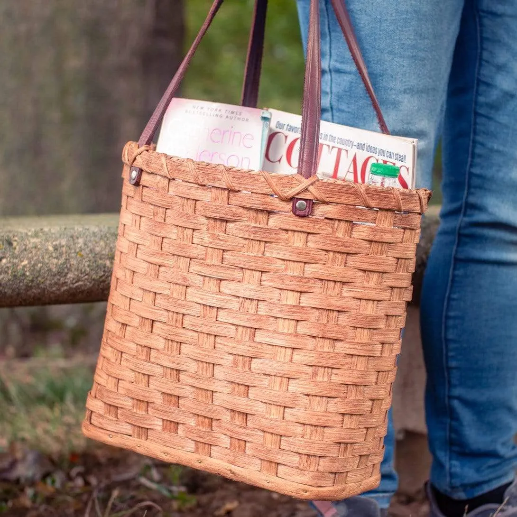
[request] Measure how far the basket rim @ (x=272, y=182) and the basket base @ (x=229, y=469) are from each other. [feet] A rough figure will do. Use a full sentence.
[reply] As the crow flies, the basket rim @ (x=272, y=182) to the basket base @ (x=229, y=469) is 1 ft.
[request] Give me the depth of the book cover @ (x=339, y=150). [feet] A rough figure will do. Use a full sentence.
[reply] The z-distance from the camera to the book cover @ (x=339, y=150) is 4 ft.
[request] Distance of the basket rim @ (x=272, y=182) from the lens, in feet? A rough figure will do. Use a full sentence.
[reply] The distance from the camera to the basket rim @ (x=272, y=182) is 4 ft.
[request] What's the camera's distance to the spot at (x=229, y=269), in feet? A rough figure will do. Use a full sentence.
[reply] Along the camera's viewing axis, the spot at (x=229, y=269) is 4 ft out.
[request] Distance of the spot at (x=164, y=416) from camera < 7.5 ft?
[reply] yes
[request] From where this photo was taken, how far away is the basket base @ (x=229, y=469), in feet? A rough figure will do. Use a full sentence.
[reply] In this image, the depth of the basket base @ (x=229, y=469) is roughly 4 ft.
